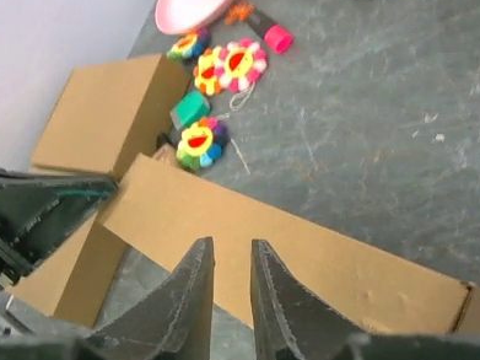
Does the box @ (383, 291) lie left or right of the jaws?
Right.
Along the line the hand is pointing, how far ahead of the fingertips does the box @ (383, 291) lie?
0.013 metres.
